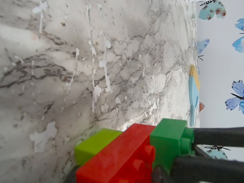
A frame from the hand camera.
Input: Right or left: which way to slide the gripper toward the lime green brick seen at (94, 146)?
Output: Left
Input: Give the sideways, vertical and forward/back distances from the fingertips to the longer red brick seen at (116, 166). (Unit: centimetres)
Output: Right 0.1 cm, up 2.5 cm and back 1.5 cm
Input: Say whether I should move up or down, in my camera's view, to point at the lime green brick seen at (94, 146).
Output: Up
